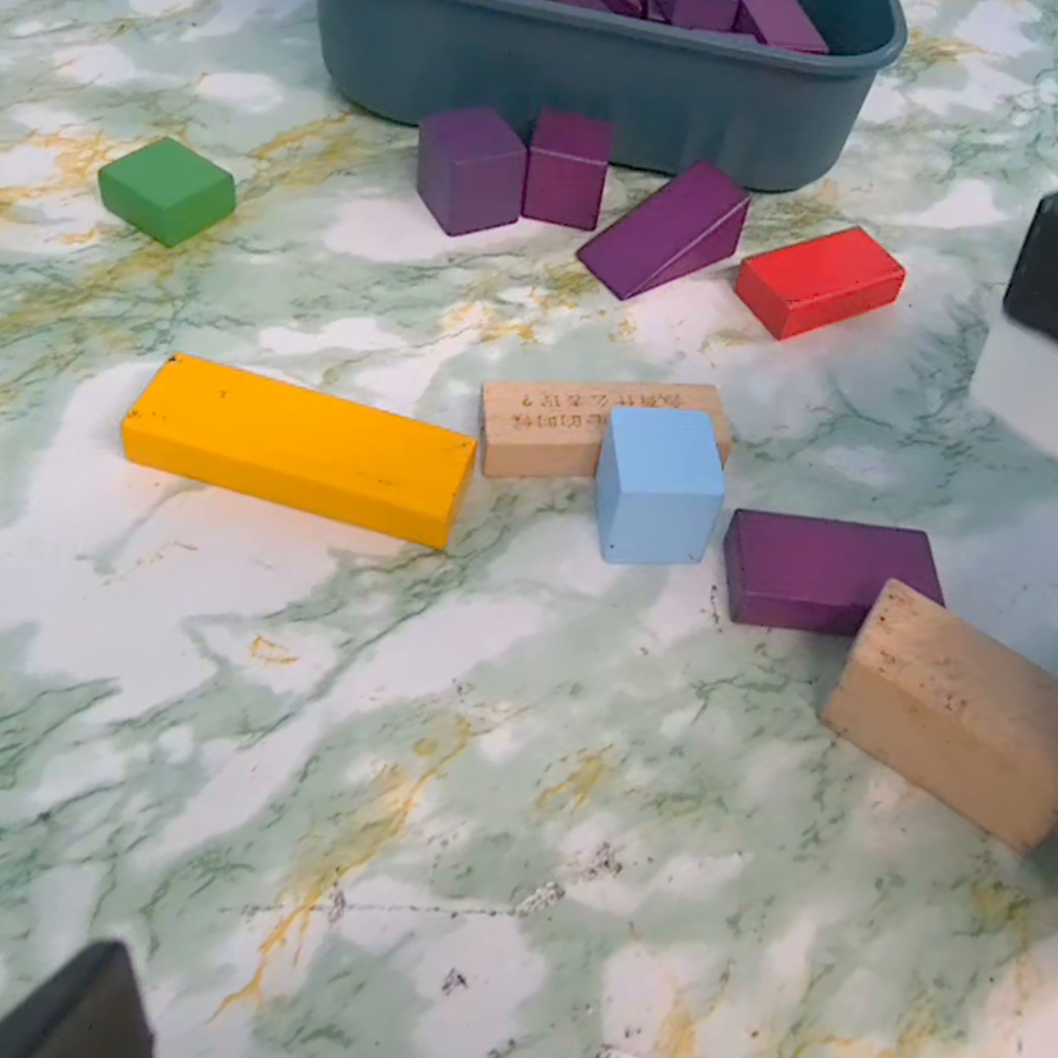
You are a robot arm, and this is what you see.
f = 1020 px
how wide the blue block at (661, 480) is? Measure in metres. 0.038 metres.
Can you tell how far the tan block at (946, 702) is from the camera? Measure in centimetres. 26.7 centimetres.
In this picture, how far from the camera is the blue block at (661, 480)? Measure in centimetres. 30.3 centimetres.
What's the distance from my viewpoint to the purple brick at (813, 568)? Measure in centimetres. 31.2 centimetres.
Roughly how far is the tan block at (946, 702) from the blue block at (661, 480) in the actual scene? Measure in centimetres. 9.6 centimetres.
